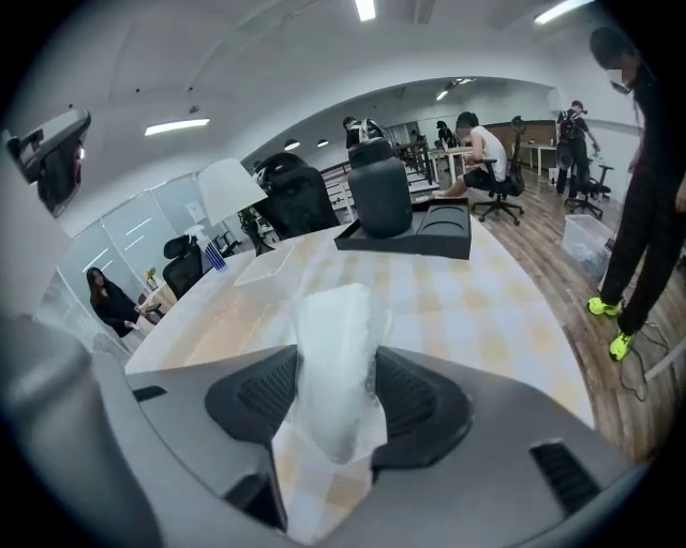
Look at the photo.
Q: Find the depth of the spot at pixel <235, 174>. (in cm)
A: ~40.0 cm
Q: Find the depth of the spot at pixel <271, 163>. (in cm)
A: ~65.8 cm
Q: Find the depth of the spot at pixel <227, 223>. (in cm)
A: ~385.5 cm
